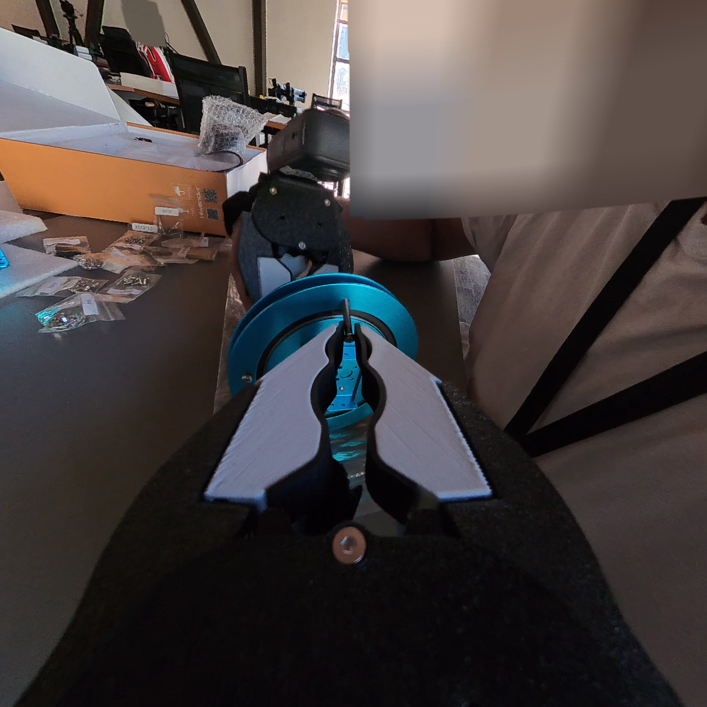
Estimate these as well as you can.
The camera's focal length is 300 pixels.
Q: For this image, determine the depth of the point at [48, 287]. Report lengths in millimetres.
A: 293 millimetres
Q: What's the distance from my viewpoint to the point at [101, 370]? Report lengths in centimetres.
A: 23.2 centimetres
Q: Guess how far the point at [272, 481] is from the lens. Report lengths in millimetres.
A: 66 millimetres
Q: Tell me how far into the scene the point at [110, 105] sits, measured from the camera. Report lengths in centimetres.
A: 59.3 centimetres
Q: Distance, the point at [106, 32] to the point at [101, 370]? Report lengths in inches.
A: 183.5 inches
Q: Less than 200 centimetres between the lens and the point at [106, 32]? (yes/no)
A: No
